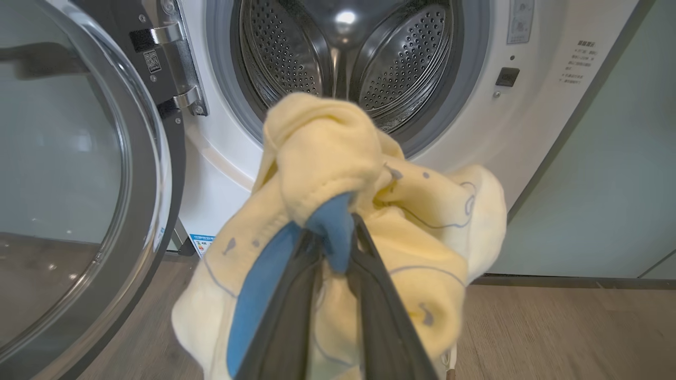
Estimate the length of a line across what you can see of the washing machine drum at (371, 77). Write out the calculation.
Physical size ≈ 32.5 cm
Edge pixels: (217, 77), (476, 77)
Size in the image = 476 - 217 = 259 px
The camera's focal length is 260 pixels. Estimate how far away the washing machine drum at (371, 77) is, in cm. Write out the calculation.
Depth = focal length × physical size / size in the image = 260 × 32.5 / 259 = 32.6 cm
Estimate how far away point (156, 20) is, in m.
0.27
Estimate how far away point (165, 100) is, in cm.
29.4
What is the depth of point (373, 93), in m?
0.37
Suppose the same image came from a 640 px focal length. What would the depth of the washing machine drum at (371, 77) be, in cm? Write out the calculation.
Depth = focal length × physical size / size in the image = 640 × 32.5 / 259 = 80.3 cm
